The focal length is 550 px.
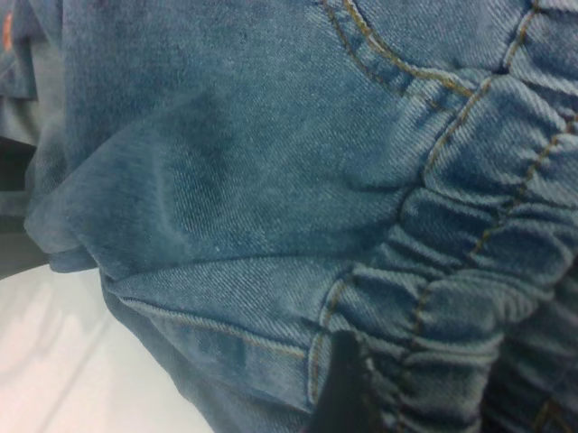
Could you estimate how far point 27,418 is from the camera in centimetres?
34.2

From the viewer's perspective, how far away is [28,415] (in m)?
0.342
